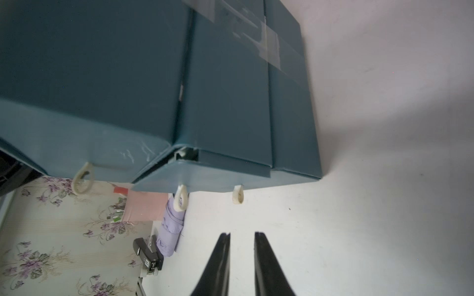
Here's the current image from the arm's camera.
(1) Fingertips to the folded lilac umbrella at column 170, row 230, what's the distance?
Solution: 363 mm.
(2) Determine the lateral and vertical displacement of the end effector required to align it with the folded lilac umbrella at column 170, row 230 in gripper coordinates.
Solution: Left: 161 mm, down: 252 mm.
